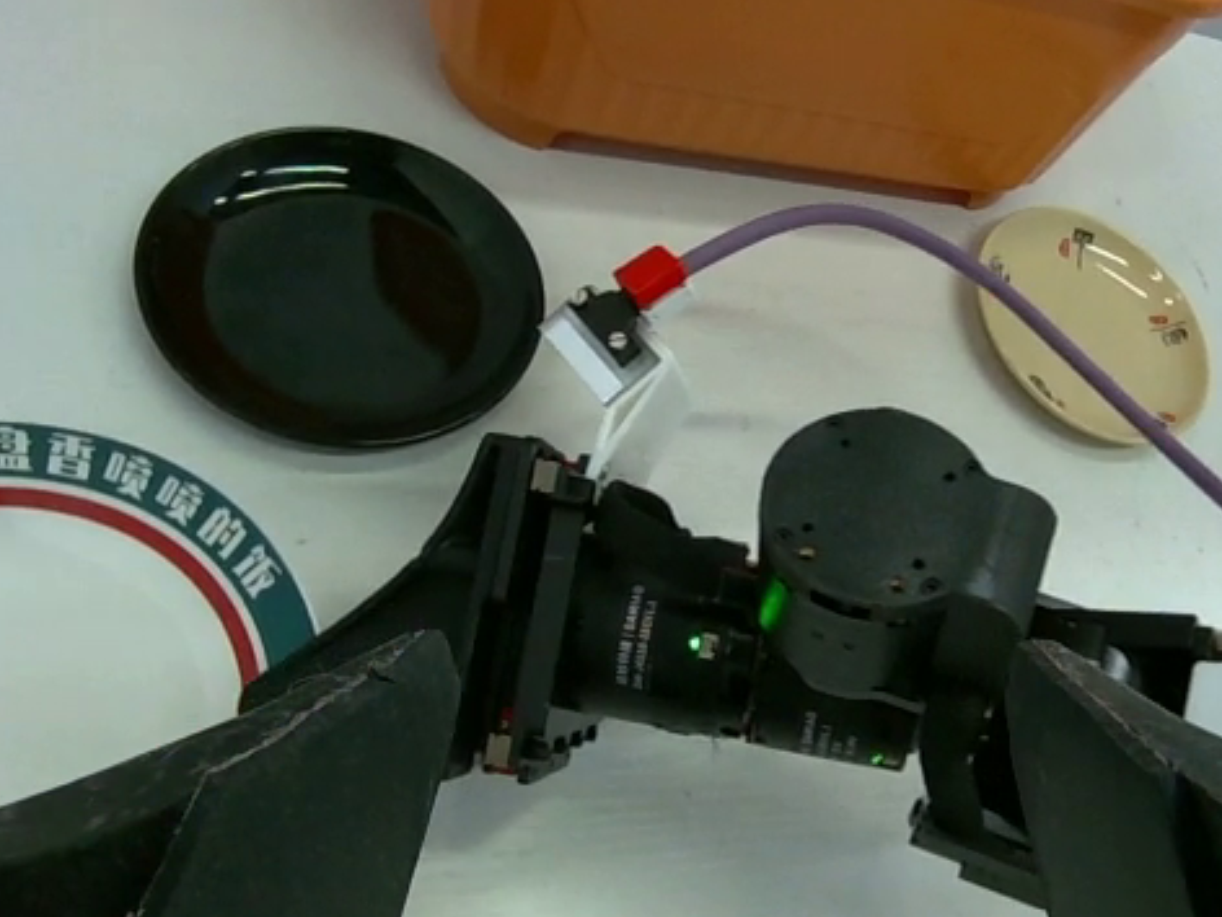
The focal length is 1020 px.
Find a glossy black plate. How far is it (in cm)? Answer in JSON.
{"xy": [343, 288], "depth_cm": 40.6}
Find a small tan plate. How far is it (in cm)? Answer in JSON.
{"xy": [1106, 291], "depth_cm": 58.3}
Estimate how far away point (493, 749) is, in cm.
28.7
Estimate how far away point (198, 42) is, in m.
0.433
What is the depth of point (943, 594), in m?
0.224
